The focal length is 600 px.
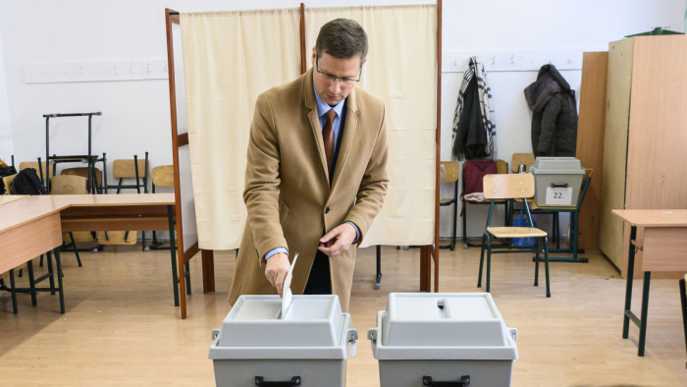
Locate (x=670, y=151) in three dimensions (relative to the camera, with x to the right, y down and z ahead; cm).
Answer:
(243, -31, 443)

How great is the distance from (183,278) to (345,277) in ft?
7.16

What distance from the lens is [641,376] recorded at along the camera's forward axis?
9.89ft

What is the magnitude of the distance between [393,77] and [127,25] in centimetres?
317

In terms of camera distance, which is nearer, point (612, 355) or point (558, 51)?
point (612, 355)

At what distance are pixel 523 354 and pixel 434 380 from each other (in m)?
2.15

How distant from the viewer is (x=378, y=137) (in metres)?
1.92

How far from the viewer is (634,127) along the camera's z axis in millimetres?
4449

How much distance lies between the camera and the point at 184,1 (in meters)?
5.65

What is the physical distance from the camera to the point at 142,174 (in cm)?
584

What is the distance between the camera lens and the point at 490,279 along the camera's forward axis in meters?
4.54

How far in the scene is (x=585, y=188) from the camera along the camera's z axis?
16.4 feet

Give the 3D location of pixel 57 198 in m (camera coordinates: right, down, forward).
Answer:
(-2.09, 0.04, 4.36)

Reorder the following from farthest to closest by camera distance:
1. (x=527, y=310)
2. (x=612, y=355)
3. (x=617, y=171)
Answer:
(x=617, y=171), (x=527, y=310), (x=612, y=355)

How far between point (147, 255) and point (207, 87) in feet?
7.57

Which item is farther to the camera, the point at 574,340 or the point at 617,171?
the point at 617,171

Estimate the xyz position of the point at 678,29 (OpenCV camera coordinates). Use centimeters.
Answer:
(303, -147, 539)

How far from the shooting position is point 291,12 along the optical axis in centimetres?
371

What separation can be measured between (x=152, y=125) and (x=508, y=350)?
5.12 m

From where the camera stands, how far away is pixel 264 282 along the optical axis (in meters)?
1.95

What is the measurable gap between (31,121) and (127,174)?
3.60 feet

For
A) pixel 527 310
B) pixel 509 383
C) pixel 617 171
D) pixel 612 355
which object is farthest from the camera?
pixel 617 171
